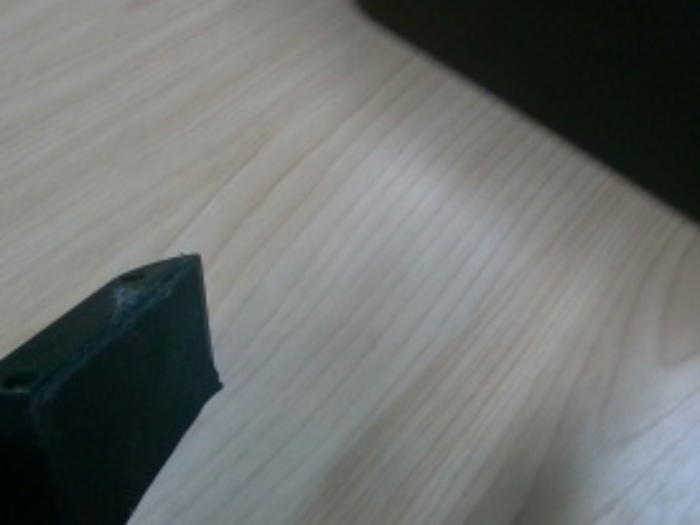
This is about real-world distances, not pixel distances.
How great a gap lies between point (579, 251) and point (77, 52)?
0.617ft

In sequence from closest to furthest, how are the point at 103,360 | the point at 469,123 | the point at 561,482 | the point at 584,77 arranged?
the point at 103,360 → the point at 561,482 → the point at 584,77 → the point at 469,123

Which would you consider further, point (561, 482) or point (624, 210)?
point (624, 210)

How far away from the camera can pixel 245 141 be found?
183 mm

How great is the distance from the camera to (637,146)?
14.9cm

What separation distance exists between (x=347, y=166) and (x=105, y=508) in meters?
0.125

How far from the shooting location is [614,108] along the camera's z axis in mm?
147

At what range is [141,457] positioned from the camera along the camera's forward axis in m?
0.074

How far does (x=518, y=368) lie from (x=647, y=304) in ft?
0.136

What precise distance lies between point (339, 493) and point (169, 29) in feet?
0.578

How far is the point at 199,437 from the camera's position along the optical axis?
137 mm

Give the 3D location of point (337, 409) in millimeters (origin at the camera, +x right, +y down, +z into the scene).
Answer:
(-3, 36, 137)

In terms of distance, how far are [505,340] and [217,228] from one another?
88mm

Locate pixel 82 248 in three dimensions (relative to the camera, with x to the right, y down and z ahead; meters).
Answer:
(-0.076, -0.004, 0.168)

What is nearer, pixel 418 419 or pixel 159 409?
pixel 159 409

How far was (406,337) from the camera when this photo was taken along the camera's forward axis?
144mm

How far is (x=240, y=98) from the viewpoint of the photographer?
0.631 ft

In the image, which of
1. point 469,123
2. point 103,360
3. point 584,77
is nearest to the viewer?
point 103,360

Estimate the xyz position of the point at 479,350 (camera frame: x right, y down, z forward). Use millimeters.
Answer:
(34, 23, 140)

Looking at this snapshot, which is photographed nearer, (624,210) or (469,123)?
(624,210)

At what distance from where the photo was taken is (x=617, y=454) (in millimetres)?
124

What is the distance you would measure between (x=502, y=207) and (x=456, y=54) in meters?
0.059

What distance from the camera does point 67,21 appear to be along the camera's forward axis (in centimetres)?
22.0
